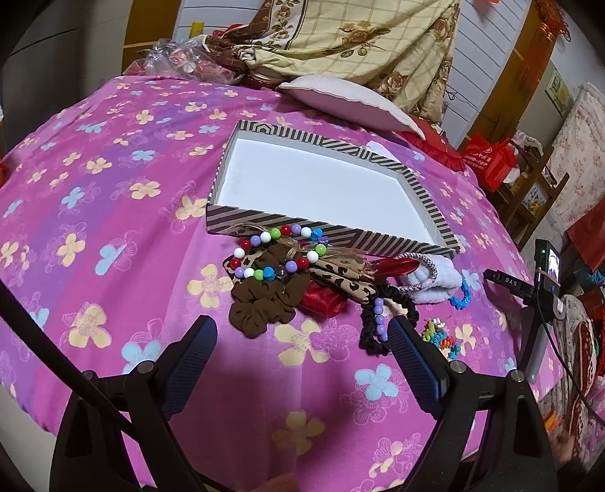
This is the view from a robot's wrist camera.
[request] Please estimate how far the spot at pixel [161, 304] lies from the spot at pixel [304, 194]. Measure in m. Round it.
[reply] ~0.22 meters
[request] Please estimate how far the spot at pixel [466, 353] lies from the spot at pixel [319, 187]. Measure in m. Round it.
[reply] ~0.30 meters
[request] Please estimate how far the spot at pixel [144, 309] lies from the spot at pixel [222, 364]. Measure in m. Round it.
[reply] ~0.08 meters
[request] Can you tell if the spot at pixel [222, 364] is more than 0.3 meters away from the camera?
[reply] No
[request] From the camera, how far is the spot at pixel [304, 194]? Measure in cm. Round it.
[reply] ~31 centimeters
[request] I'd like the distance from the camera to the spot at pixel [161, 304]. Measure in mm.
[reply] ~159 millimeters
